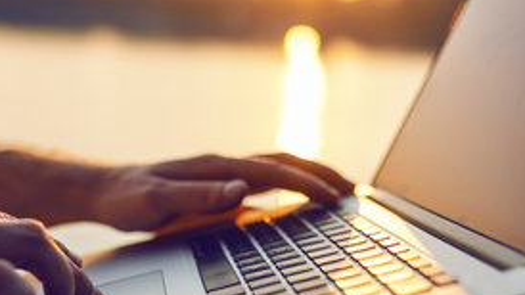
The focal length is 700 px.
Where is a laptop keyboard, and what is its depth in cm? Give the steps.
Location: (307, 271)
Endpoints: (202, 278), (433, 261)
Span in the image = √((433 − 202)² + (278 − 261)²) = 232 px
Physical span ≈ 12.9 cm
Distance from the camera = focal length × physical span / span in the image = 700 × 12.9 / 232 = 38.9 cm
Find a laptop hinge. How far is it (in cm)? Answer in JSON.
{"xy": [451, 230], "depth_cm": 44.7}
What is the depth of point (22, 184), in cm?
58.7
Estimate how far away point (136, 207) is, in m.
0.528
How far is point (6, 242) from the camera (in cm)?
34.3
